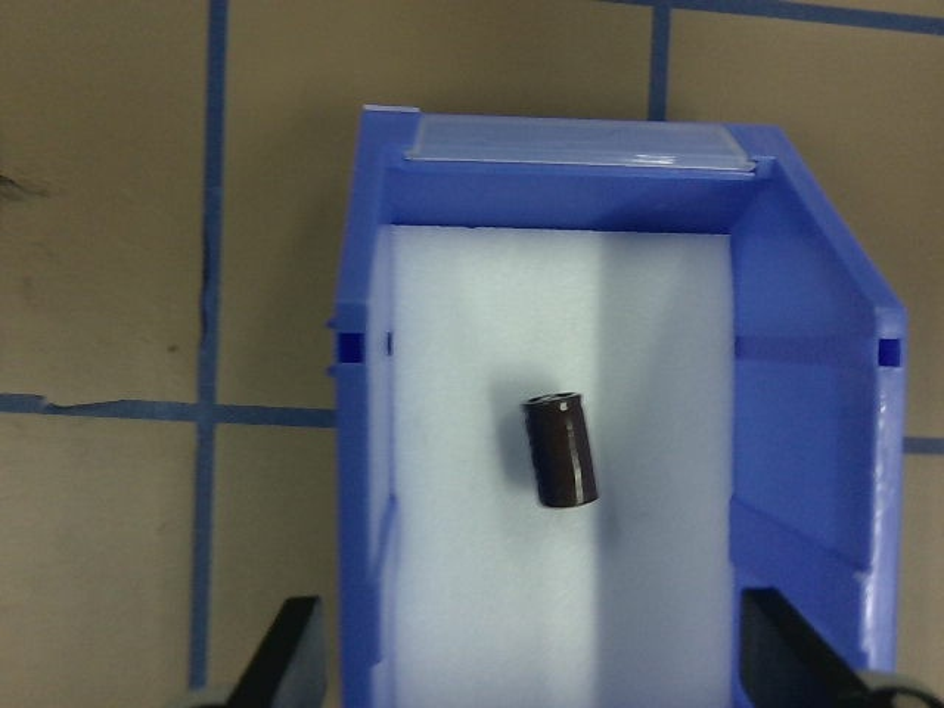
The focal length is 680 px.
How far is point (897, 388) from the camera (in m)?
0.253
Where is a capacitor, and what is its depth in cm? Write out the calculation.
Pixel: (561, 453)
Edges: (551, 394), (569, 506)
Size in pixels = sqrt((569 - 551)**2 + (506 - 394)**2) = 113 px
Real size ~ 5.6 cm
Distance = focal length * real size / size in pixels = 680 * 5.6 / 113 = 33.7 cm
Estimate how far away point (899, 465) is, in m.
0.256
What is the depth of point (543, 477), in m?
0.339
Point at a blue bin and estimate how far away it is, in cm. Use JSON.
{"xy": [356, 384], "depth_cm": 24.6}
